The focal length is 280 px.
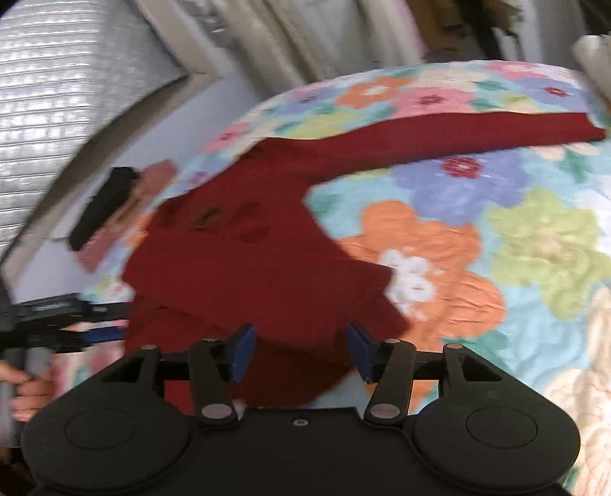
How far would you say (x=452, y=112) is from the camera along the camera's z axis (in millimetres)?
312

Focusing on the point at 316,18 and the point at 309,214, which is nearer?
the point at 309,214

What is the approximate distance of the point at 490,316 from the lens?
15.2 cm

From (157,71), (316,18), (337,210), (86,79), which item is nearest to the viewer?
(337,210)

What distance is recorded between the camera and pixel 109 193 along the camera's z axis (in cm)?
69.4

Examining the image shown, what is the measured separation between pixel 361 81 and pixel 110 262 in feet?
2.45

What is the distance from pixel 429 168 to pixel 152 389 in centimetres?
30.5

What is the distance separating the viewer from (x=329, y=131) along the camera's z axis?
454mm

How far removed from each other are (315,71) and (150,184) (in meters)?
0.89

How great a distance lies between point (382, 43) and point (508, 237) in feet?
3.04

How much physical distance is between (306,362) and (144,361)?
0.11m

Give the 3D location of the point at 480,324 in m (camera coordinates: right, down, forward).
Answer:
(0.117, 0.040, 0.153)

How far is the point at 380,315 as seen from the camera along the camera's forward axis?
17.0 centimetres

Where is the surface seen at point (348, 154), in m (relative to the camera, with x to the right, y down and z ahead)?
(0.064, -0.138, 0.341)

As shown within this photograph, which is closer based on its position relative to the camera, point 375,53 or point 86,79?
point 86,79

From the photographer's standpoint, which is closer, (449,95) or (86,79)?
(449,95)

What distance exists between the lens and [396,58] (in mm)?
731

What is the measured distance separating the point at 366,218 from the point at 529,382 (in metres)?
0.20

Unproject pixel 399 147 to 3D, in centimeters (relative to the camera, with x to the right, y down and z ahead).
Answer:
(12.1, -13.8, 30.5)

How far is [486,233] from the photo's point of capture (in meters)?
0.19

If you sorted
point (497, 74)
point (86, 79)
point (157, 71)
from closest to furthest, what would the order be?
point (497, 74) → point (86, 79) → point (157, 71)

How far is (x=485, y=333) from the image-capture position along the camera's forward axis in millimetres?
147

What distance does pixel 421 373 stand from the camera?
8.3 cm
